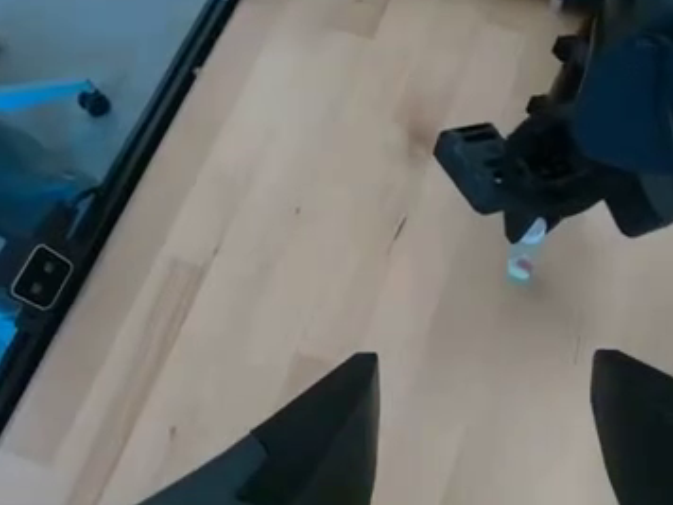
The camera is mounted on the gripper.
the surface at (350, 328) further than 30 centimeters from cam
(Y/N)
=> Y.
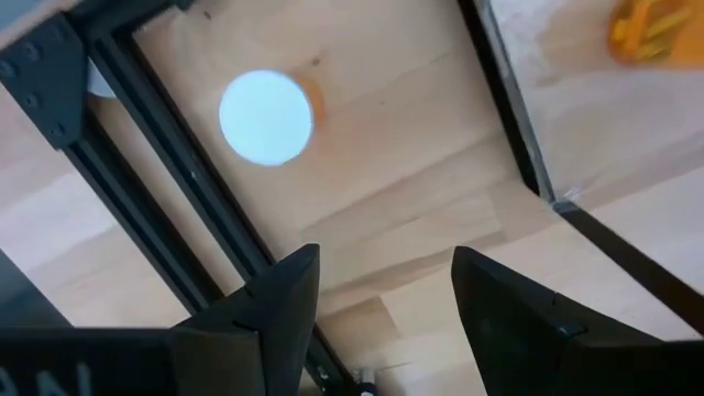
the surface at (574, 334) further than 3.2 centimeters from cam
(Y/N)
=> Y.
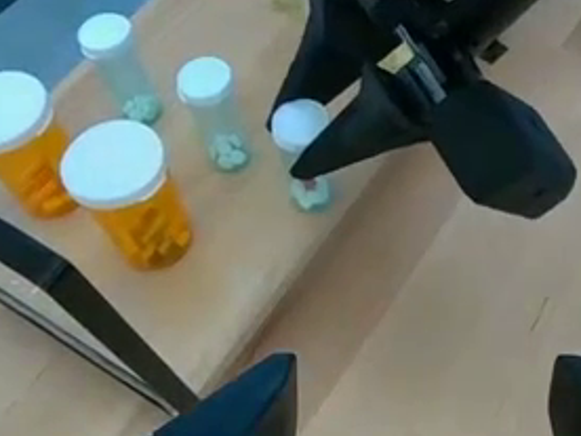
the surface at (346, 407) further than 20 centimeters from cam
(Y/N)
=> Y.
